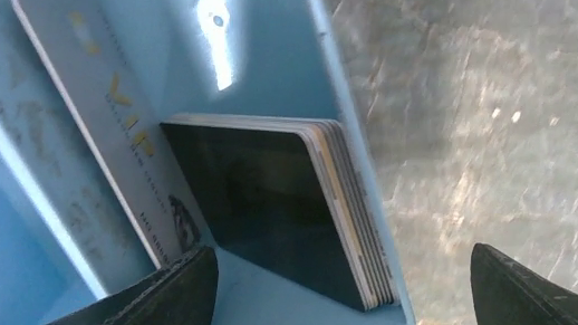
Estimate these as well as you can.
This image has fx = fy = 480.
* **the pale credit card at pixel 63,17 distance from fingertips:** 108 mm
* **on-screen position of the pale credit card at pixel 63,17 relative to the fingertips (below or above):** above
